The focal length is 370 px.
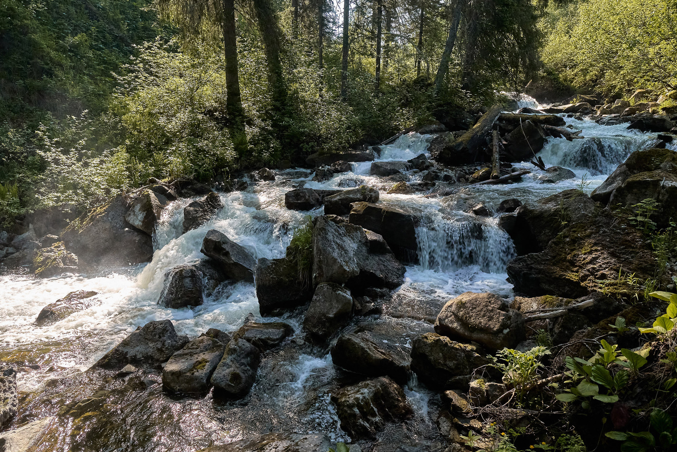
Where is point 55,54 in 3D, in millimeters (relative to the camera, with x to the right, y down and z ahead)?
(-13233, -8028, 17601)

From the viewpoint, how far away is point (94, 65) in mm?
19535

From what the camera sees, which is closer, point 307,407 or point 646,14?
point 307,407

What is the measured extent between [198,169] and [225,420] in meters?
9.59

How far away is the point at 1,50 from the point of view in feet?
52.6

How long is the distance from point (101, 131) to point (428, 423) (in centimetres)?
1552

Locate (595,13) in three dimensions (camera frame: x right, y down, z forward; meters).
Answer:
(15.13, -12.47, 21.76)

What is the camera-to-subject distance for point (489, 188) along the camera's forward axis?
10.9 m

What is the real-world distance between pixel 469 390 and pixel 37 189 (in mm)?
12826

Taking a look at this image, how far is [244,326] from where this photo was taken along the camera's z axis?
6.21 metres

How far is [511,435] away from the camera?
3.18 meters

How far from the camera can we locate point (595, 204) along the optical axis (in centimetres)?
628

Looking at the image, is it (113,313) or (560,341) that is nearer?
(560,341)

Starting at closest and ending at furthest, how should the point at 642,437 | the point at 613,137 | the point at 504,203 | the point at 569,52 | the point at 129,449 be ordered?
the point at 642,437 → the point at 129,449 → the point at 504,203 → the point at 613,137 → the point at 569,52

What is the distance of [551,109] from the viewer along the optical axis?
70.8 ft

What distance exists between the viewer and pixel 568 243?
5844 millimetres

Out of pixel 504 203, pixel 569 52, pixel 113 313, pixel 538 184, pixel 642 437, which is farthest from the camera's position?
pixel 569 52

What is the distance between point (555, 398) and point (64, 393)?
576cm

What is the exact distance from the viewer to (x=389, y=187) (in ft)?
39.0

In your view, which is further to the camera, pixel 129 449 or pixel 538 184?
pixel 538 184

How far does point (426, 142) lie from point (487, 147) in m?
3.18

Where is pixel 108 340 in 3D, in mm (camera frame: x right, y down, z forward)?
(-3851, 1915, 6258)

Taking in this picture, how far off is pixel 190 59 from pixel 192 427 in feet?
52.1
